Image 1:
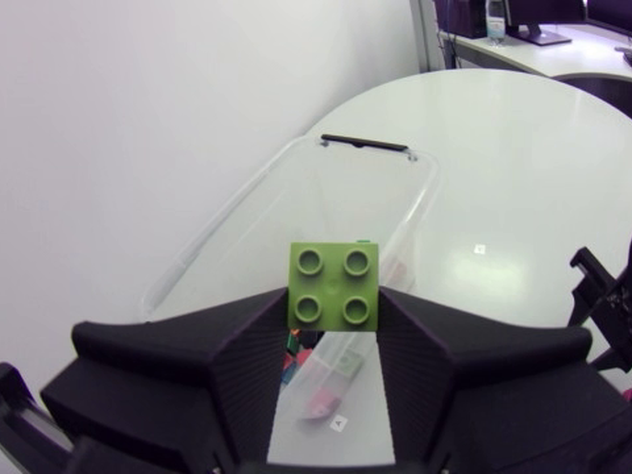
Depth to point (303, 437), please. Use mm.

289 mm

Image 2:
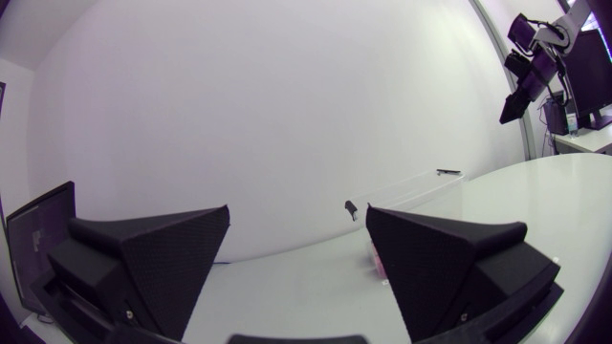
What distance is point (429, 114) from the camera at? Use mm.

805 mm

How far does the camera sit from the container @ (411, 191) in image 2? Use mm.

547 mm

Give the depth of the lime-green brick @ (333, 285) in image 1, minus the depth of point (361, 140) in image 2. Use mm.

-691 mm

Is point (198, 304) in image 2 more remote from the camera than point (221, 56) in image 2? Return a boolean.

false

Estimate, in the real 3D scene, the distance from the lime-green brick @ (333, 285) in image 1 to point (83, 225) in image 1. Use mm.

440 mm

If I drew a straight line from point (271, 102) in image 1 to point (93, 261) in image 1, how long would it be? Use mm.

495 mm

